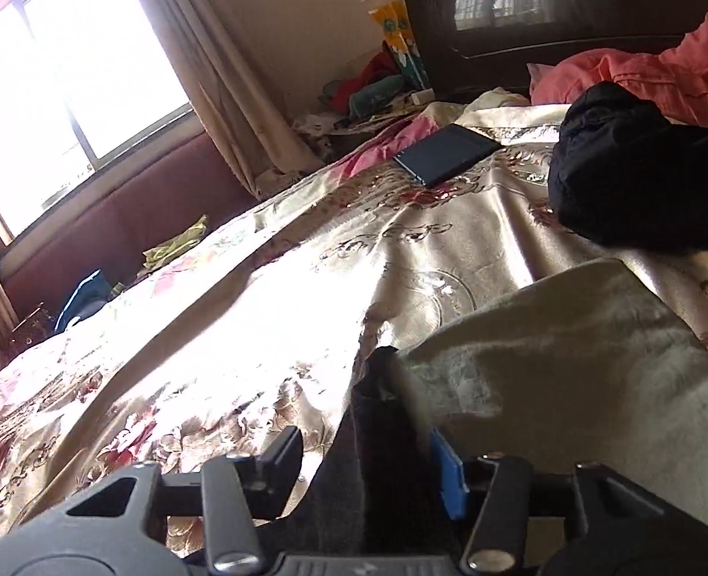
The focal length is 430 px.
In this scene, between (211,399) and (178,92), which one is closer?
(211,399)

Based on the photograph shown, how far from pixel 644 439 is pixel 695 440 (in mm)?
27

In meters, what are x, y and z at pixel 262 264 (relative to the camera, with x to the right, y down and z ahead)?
(-0.144, -0.039, 0.675)

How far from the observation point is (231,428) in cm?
37.6

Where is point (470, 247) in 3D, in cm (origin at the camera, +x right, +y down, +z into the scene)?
(12.3, -4.4, 44.8)

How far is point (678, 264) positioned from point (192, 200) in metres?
1.99

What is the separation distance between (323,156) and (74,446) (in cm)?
161.2

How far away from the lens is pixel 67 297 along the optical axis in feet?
5.89

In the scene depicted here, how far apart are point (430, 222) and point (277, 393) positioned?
29.7cm

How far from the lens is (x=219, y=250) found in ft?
3.02

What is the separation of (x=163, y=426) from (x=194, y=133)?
72.55 inches

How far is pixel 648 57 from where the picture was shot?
1.379 ft

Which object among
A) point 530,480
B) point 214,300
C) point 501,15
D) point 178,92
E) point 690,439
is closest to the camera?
point 530,480

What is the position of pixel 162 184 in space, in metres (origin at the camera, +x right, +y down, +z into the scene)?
(-0.910, -0.509, 1.882)

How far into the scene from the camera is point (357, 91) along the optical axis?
168.7cm

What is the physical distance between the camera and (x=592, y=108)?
0.34 m

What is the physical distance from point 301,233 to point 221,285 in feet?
0.52

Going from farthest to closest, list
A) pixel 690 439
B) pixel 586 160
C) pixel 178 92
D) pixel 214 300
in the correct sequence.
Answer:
pixel 178 92, pixel 214 300, pixel 586 160, pixel 690 439

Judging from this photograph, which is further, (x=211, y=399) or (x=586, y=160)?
(x=211, y=399)

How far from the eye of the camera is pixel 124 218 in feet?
6.12

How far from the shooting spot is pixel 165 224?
6.311 ft

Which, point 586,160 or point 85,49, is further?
point 85,49

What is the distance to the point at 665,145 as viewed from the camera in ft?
0.90
